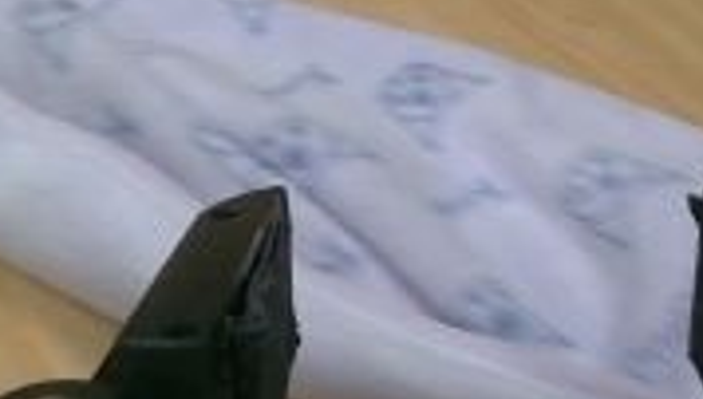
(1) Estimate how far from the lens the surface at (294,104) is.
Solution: Maybe 229 millimetres.
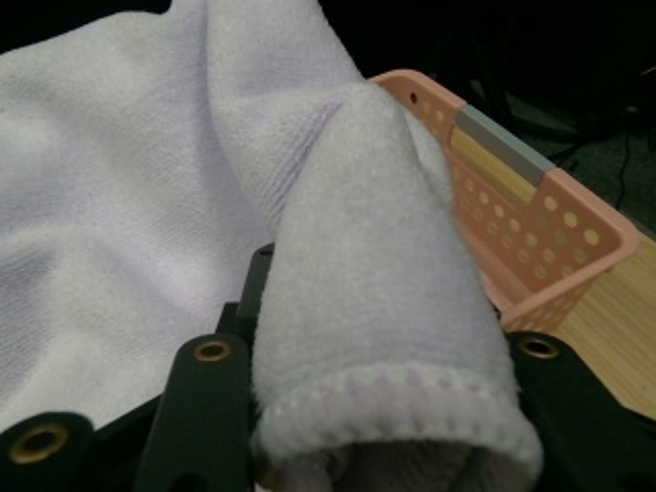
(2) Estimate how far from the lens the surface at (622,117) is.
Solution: Maybe 1353 millimetres.
